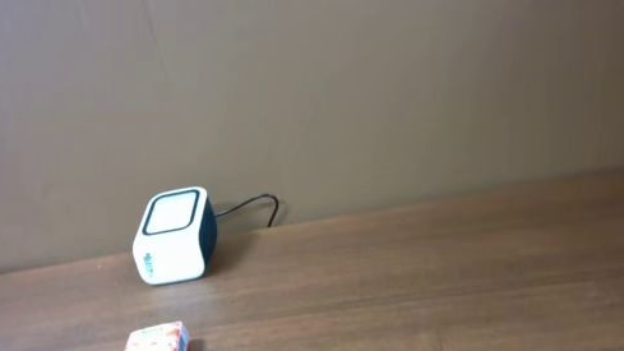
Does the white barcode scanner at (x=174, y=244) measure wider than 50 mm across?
Yep.

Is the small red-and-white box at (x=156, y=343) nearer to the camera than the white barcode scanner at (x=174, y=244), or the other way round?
The small red-and-white box.

